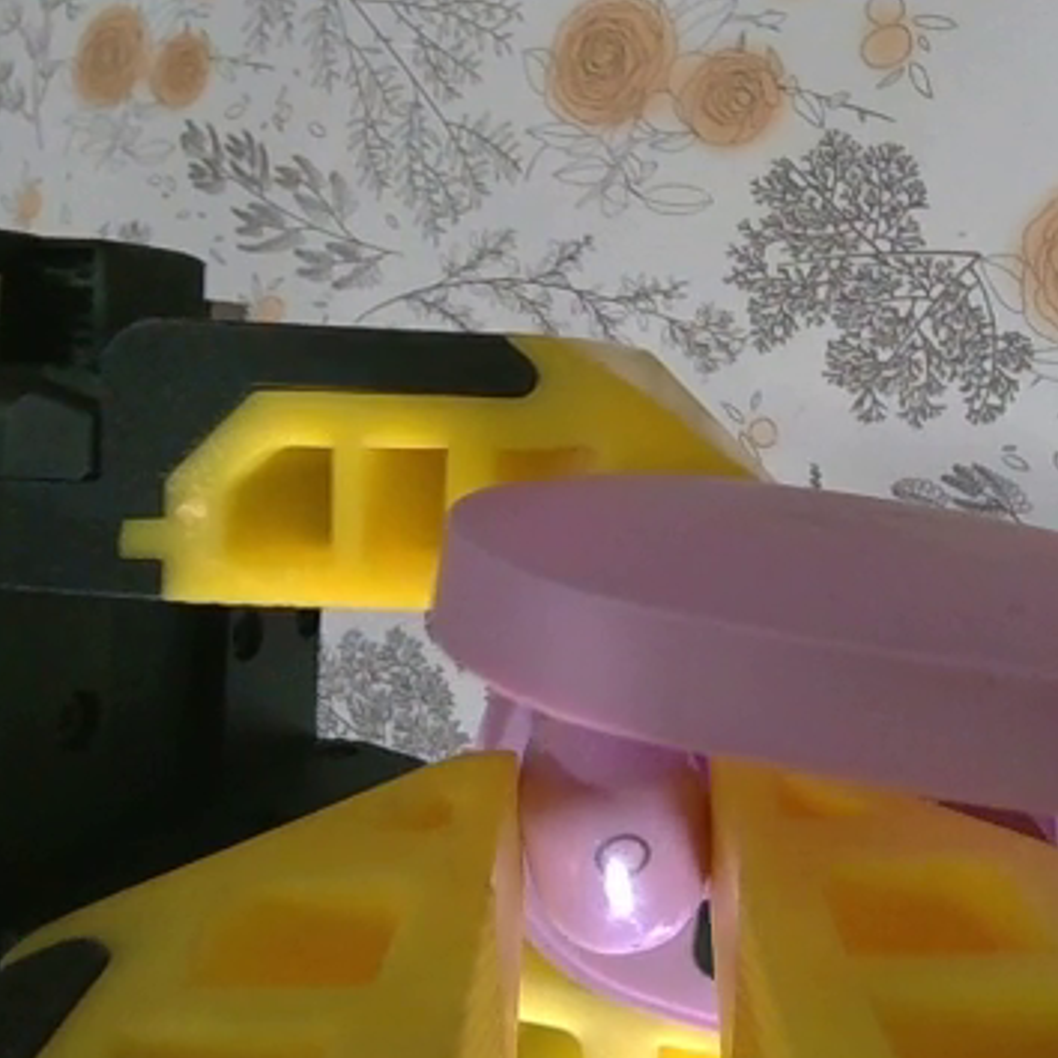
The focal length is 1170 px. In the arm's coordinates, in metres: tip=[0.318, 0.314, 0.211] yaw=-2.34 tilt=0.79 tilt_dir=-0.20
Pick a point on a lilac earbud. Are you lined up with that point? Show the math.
Lilac earbud: pixel (617, 865)
Going straight down, the gripper lands at: (615, 805)
Error right in the image: about 0.002 m
Error up in the image: about -0.004 m
Image right, in the arm's axes = (cos(yaw), sin(yaw)) = (cos(-2.34), sin(-2.34)) = (-0.696, -0.718)
Image up, in the arm's axes = (-sin(yaw), cos(yaw)) = (0.718, -0.696)
Move = error right * image right + error up * image up = 0.002 * (-0.696, -0.718) + (-0.004) * (0.718, -0.696) = (-0.004, 0.001) m
Target = tip + move = (0.318, 0.314) + (-0.004, 0.001) = (0.314, 0.315) m
Distance to move = sqrt((-0.004)^2 + 0.001^2) = 0.004 m
Lined up (within 0.02 m)? 0.004 < 0.02, so yes
